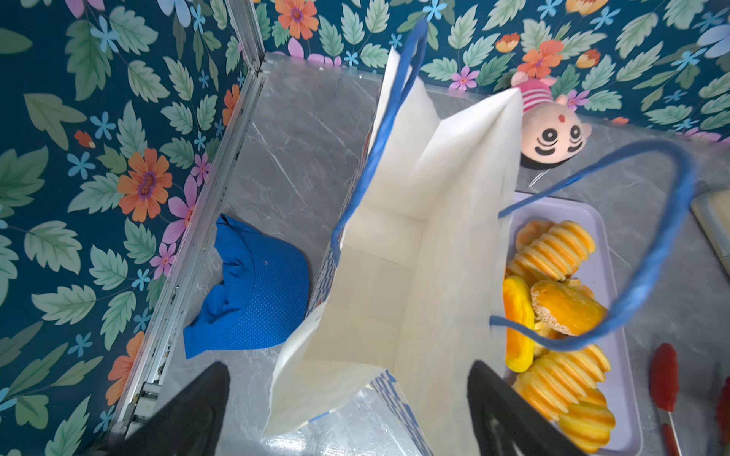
Prompt: Looking from the camera, how much further away is point <575, 28> than point <162, 394>? A rough figure will do. Tell me briefly.
Response: by 3 inches

Prompt: What's the depth to point <586, 160>? A rough figure will do. Tell me briefly.
Response: Estimated at 21 inches.

Prompt: More than 30 inches between the camera and point <608, 264>?
Response: no

Prompt: Point <109, 25> and point <162, 52>: which one is nearer to the camera? Tell me briefly.
Response: Looks like point <109, 25>.

